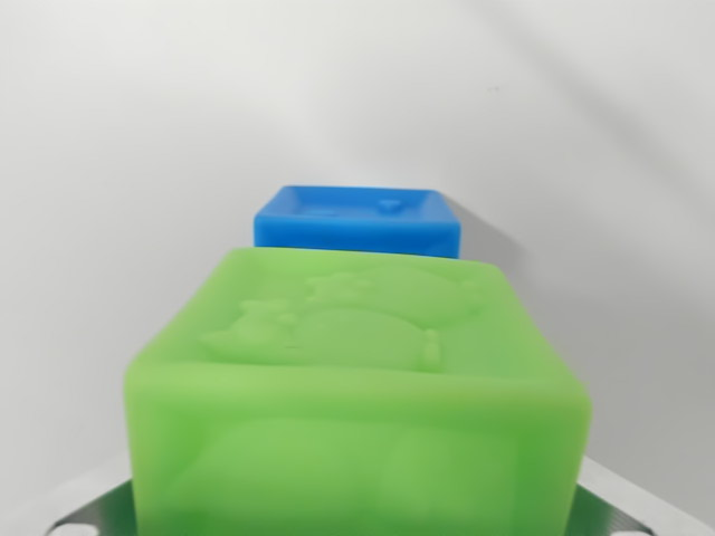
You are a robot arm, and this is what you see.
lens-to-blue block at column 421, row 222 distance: 14.8 cm
